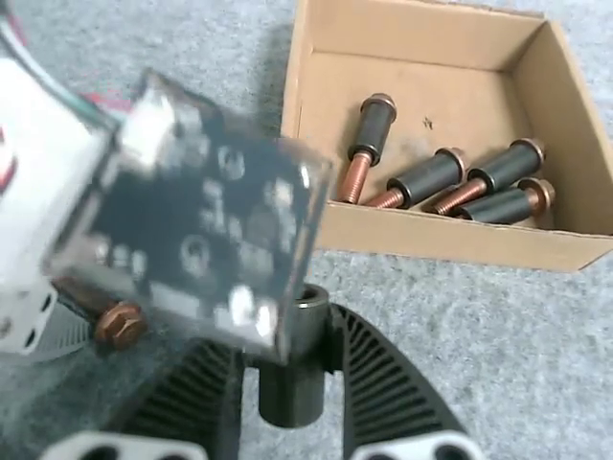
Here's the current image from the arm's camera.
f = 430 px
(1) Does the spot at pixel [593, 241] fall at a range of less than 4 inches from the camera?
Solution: no
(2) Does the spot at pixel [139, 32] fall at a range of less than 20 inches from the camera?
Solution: yes
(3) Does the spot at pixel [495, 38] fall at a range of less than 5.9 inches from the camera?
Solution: no
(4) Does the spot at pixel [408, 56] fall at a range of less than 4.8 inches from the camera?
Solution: no
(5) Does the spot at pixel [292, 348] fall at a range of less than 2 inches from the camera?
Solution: no
